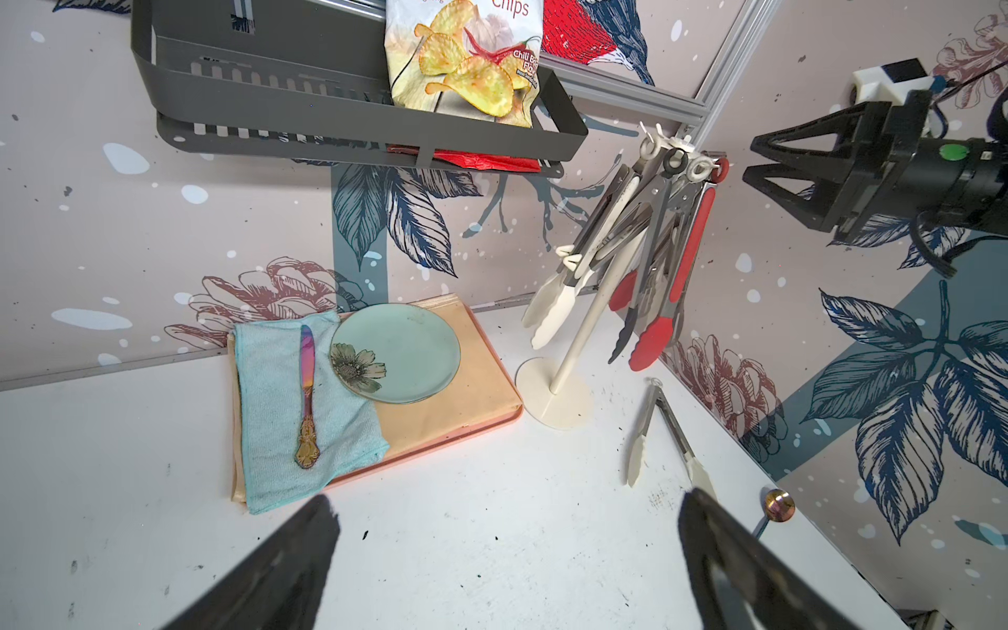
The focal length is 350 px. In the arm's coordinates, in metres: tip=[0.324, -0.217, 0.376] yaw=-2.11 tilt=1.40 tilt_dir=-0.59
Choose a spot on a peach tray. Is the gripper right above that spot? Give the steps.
Peach tray: at (453, 415)
Where the gripper would land: below the picture
Offset right in the picture ≈ 0.024 m
Offset up in the picture ≈ 0.283 m
Picture right, in the arm's axes = (cos(yaw), sin(yaw)) = (cos(-2.11), sin(-2.11)) = (-0.513, -0.858)
Picture up, in the arm's axes = (-sin(yaw), cos(yaw)) = (0.858, -0.513)
Move = offset right × picture right + offset up × picture up = 0.024 × (-0.513, -0.858) + 0.283 × (0.858, -0.513) = (0.231, -0.166) m
Goal = tip + move = (0.324, -0.217) + (0.231, -0.166) = (0.555, -0.383) m
Distance to move = √(0.231² + (-0.166)²) = 0.284 m
Lined up (within 0.02 m)? 0.284 ≥ 0.02, so no
